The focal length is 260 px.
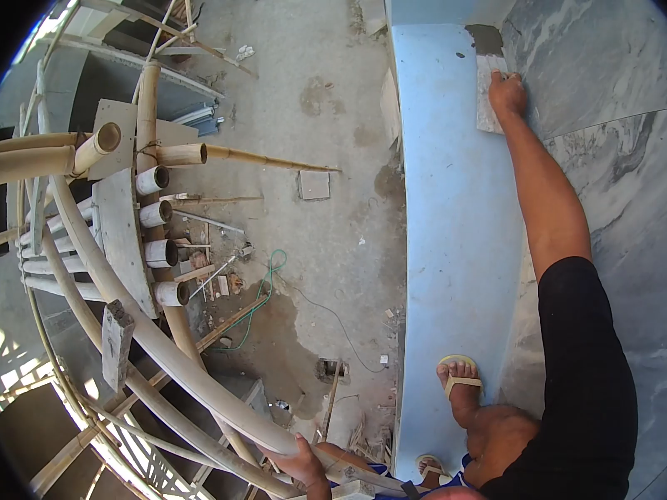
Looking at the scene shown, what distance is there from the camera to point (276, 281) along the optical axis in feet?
14.178

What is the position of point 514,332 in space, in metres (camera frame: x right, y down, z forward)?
(0.429, 0.194, 0.479)

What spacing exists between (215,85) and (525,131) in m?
4.902

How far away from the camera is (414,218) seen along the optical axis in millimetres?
523

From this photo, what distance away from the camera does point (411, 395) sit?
617mm

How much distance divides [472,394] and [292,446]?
1.520ft

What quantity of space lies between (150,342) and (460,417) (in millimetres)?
725

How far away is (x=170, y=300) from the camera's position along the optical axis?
22.18 inches

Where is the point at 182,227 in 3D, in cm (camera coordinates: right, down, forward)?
(-277.7, -43.7, 412.4)

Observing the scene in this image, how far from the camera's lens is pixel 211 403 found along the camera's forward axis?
0.391 metres

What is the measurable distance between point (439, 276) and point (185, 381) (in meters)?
0.575

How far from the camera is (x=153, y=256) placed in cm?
54.3

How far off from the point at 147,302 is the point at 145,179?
0.316m

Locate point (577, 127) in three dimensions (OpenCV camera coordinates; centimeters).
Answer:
(36.1, -19.5, 21.8)

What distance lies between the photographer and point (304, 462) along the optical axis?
38.2cm

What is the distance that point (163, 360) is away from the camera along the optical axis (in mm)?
381

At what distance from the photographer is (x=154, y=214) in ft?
1.724

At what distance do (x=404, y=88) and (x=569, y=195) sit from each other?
0.405 m
